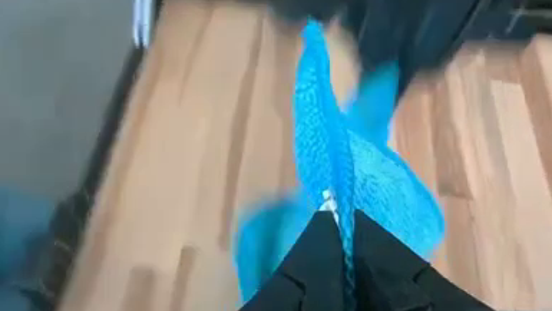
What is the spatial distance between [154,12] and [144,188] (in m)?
0.25

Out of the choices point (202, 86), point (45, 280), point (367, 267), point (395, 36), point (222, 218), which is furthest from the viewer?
point (202, 86)

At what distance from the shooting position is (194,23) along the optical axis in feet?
2.09

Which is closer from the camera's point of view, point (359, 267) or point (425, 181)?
point (359, 267)

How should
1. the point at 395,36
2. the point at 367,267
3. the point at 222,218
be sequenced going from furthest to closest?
the point at 222,218 > the point at 395,36 > the point at 367,267

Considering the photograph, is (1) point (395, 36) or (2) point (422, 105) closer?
(1) point (395, 36)

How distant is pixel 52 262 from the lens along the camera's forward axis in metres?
0.40

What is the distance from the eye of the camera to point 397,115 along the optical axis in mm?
571

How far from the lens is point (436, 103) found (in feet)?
1.92

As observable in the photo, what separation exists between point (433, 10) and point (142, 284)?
344 mm

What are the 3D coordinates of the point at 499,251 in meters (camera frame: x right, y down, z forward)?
(0.234, 0.100, 0.481)

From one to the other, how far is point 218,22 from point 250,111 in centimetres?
16.2

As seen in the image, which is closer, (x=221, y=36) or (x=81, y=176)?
(x=81, y=176)

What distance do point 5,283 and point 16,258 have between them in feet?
0.17

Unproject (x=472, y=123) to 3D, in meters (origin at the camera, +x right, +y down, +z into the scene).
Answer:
(0.244, -0.039, 0.571)

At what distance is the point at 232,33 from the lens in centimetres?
63.2

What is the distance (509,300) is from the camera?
1.488 feet

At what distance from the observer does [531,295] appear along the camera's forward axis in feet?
1.50

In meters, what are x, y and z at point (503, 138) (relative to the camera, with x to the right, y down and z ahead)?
(0.279, -0.021, 0.563)

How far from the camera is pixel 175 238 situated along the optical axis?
18.42 inches

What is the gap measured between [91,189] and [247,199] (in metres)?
0.16

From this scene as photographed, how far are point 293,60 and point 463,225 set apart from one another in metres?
0.29

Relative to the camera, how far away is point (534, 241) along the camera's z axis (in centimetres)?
49.0
